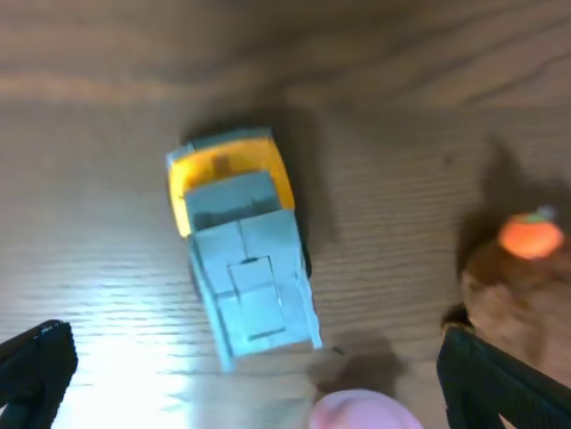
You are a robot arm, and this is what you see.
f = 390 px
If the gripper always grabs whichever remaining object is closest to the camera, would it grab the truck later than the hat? no
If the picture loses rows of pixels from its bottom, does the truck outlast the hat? yes
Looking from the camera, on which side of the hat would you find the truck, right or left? left
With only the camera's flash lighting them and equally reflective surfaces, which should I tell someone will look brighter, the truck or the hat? the truck
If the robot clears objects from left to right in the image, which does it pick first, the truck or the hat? the truck
